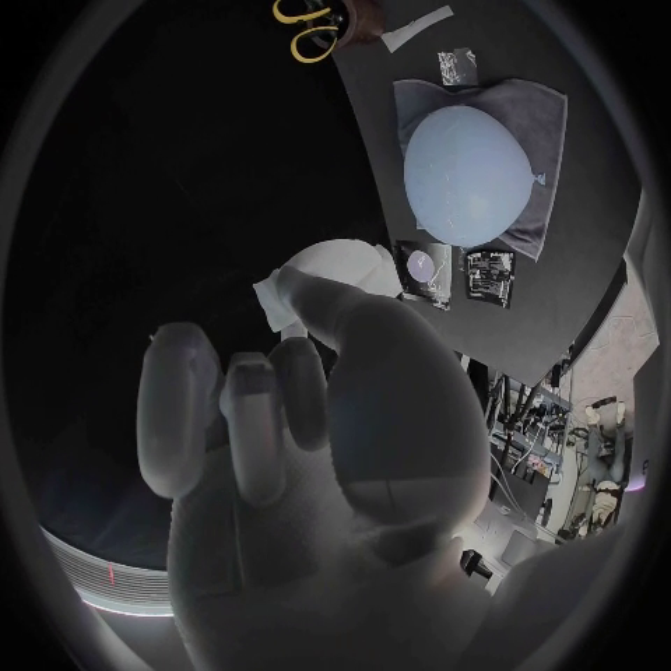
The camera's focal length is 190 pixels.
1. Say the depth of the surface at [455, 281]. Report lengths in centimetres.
around 46.2 cm
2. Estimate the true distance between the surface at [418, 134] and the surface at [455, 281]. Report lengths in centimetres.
around 38.2 cm
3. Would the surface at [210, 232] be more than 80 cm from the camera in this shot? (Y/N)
N
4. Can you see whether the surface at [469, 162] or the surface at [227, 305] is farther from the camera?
the surface at [227, 305]
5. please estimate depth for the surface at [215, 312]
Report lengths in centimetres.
around 47.1 cm
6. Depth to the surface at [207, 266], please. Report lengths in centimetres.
around 41.7 cm
